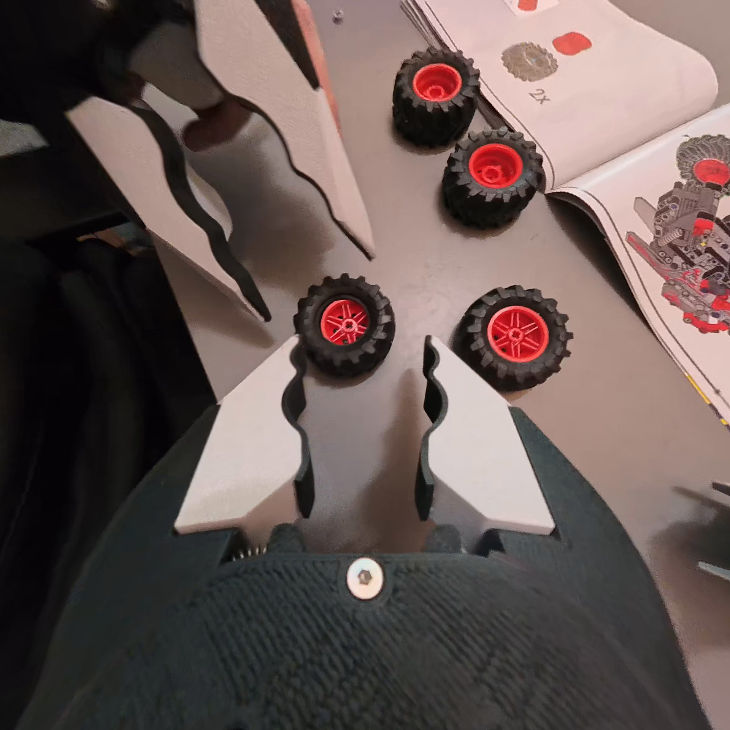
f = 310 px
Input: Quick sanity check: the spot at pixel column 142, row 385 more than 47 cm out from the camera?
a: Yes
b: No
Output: b
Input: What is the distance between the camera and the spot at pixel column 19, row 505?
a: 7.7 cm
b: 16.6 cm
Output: b
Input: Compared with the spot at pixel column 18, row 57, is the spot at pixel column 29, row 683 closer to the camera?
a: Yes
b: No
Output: b
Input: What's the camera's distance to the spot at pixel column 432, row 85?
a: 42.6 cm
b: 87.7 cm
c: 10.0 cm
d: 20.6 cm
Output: d
